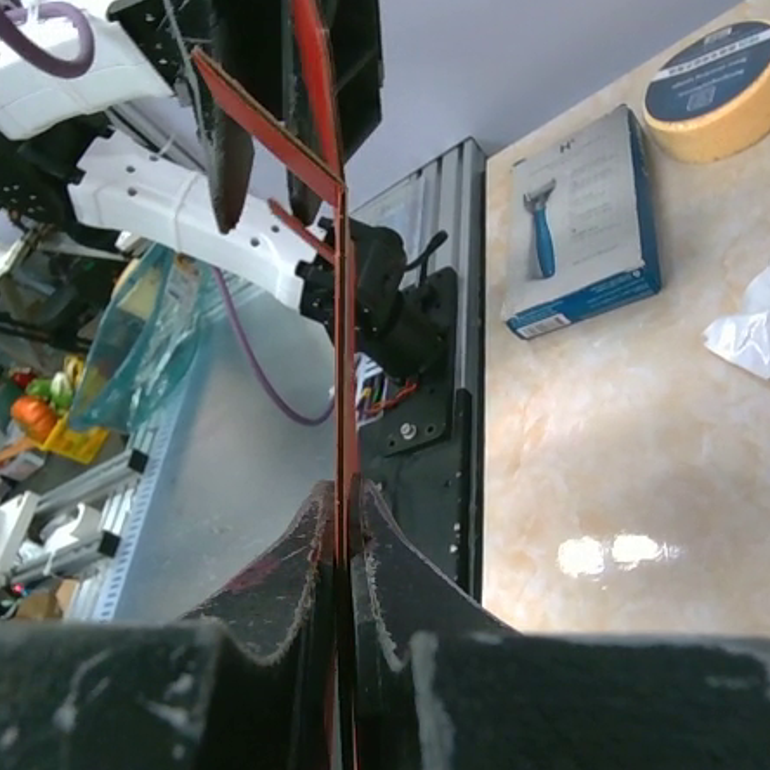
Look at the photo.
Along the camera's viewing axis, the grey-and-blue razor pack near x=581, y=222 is 52.5 cm out.
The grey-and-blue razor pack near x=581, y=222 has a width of 11.9 cm.
